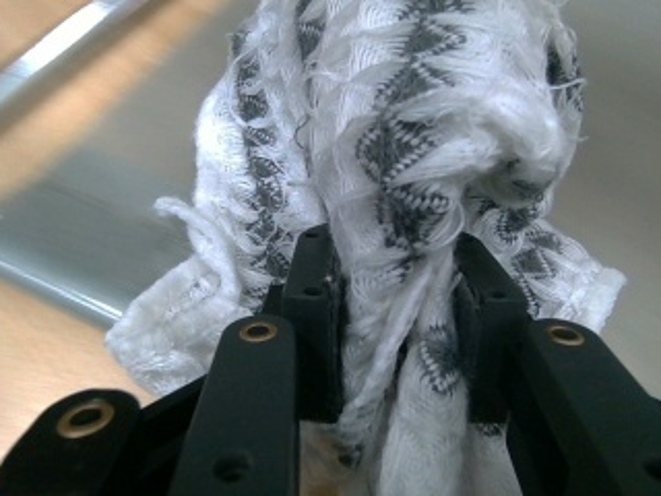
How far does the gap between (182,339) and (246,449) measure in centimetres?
4.5

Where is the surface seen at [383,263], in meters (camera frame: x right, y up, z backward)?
(0.010, -0.003, -0.081)

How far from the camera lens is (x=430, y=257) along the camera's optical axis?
0.081m

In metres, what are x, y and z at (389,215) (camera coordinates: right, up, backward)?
(0.010, 0.006, -0.079)

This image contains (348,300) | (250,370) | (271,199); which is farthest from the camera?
(271,199)

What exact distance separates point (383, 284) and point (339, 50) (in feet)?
0.146

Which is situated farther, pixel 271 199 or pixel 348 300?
pixel 271 199

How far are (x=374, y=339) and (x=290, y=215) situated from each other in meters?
0.034

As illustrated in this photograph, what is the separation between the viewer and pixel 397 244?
8.0 cm

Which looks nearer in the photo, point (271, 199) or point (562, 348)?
point (562, 348)

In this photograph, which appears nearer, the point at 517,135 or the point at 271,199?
the point at 517,135

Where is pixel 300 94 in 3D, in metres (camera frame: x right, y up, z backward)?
(-0.007, 0.036, -0.105)

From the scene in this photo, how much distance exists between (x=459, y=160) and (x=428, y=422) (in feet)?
0.150

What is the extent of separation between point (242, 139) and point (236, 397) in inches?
3.04

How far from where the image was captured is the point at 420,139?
7.4cm

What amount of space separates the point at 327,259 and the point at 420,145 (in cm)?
2.6

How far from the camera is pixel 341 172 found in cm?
8.3

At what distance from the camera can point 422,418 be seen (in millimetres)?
78

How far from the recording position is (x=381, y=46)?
7.8cm

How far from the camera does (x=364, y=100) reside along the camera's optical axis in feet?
0.257

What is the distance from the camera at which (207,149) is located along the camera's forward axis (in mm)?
124

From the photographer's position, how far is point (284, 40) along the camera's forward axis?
10.9 centimetres

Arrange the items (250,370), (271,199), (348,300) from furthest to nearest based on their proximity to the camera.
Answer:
1. (271,199)
2. (348,300)
3. (250,370)
